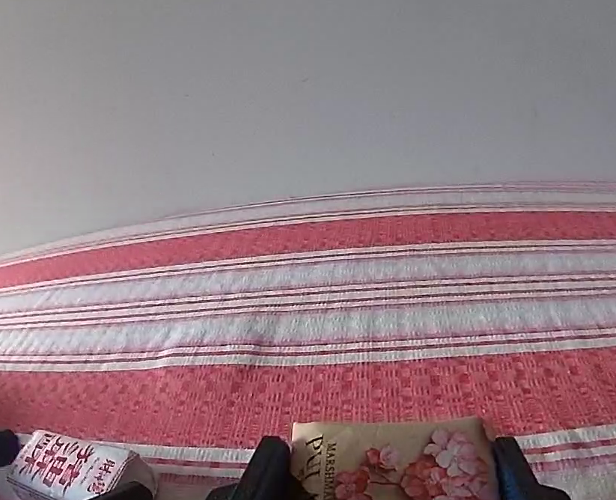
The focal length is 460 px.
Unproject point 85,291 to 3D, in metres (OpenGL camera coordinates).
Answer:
(-0.198, -0.029, -0.374)

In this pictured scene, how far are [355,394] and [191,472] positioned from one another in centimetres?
9.0

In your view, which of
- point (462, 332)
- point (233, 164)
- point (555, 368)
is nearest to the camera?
point (555, 368)

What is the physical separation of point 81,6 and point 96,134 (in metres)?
0.146

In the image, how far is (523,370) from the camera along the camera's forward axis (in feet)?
0.697

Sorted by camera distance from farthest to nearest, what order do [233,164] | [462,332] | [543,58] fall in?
[233,164] > [543,58] > [462,332]

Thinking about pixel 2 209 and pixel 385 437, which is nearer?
pixel 385 437

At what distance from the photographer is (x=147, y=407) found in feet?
0.761

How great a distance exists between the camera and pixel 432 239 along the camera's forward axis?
35.7cm

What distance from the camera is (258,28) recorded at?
410 millimetres

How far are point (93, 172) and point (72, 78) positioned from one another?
0.111 metres

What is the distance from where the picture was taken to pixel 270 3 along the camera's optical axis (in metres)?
0.398

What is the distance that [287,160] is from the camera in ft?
1.554

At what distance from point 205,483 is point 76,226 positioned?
430 millimetres

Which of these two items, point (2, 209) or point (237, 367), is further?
point (2, 209)

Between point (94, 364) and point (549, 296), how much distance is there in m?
0.302

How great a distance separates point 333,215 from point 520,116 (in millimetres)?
216

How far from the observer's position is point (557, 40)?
1.220ft

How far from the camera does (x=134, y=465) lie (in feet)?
0.557

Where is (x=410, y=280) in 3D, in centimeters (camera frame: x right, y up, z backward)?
(6.9, -2.0, -30.8)

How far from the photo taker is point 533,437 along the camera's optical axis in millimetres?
173

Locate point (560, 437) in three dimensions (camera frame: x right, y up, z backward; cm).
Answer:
(11.1, -8.2, -17.0)

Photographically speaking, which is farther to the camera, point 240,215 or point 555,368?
point 240,215
